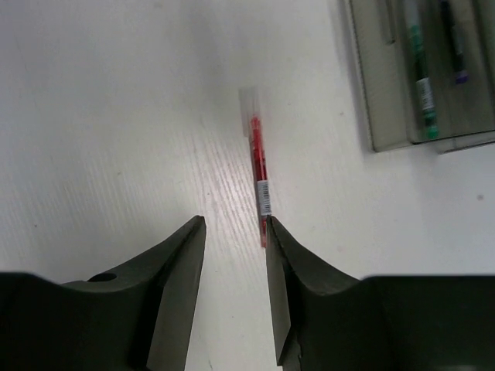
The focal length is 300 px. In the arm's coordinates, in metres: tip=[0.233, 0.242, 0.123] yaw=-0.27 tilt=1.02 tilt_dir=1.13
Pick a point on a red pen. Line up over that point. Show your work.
Red pen: at (250, 100)
Spot straight below the gripper: (205, 223)
Gap right in the image: about 0.036 m
Gap up in the image: about 0.107 m
Image right, in the arm's axes = (cos(yaw), sin(yaw)) = (cos(-0.27), sin(-0.27)) = (0.964, -0.267)
Image up, in the arm's axes = (-sin(yaw), cos(yaw)) = (0.267, 0.964)
Move = gap right * image right + gap up * image up = 0.036 * (0.964, -0.267) + 0.107 * (0.267, 0.964) = (0.063, 0.094) m
Goal = tip + move = (0.233, 0.242) + (0.063, 0.094) = (0.296, 0.336) m
Distance to move = sqrt(0.063^2 + 0.094^2) = 0.113 m
Lined up before the move (within 0.02 m)? 0.113 >= 0.02, so no
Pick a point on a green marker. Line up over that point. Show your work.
Green marker: at (423, 85)
Spot straight below the gripper: (205, 223)
Gap right in the image: about 0.215 m
Gap up in the image: about 0.141 m
Image right, in the arm's axes = (cos(yaw), sin(yaw)) = (cos(-0.27), sin(-0.27)) = (0.964, -0.267)
Image up, in the arm's axes = (-sin(yaw), cos(yaw)) = (0.267, 0.964)
Move = gap right * image right + gap up * image up = 0.215 * (0.964, -0.267) + 0.141 * (0.267, 0.964) = (0.245, 0.079) m
Goal = tip + move = (0.233, 0.242) + (0.245, 0.079) = (0.478, 0.321) m
Distance to move = sqrt(0.245^2 + 0.079^2) = 0.257 m
Lined up before the move (within 0.02 m)? 0.257 >= 0.02, so no
